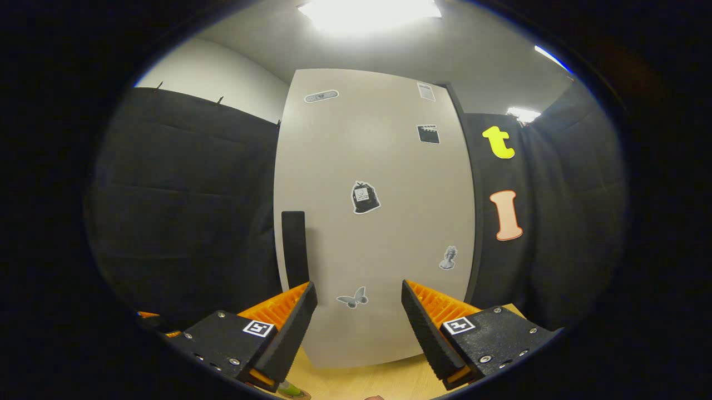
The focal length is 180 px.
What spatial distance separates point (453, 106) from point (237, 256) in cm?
112.3

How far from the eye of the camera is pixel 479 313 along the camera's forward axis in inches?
2.50

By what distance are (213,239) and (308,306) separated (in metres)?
0.984

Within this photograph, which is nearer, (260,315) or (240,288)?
(260,315)

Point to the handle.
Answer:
[295, 247]

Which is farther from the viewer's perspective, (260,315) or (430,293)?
(430,293)

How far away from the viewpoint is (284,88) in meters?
1.904

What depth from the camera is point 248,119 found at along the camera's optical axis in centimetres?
111.1

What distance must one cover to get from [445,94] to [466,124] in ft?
0.346

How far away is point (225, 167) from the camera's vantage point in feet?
3.014

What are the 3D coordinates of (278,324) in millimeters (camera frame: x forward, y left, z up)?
(79, 49, -85)

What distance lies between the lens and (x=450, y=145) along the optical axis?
30.0 cm

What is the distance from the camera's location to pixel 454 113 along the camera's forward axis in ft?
1.014

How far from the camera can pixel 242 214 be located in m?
0.824

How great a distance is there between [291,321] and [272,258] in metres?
0.795

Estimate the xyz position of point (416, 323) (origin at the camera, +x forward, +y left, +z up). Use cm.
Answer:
(9.3, -4.2, -9.4)

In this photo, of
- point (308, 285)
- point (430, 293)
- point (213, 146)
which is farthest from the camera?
point (213, 146)

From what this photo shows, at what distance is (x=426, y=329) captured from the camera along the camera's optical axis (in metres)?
0.074

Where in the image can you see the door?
(378, 222)
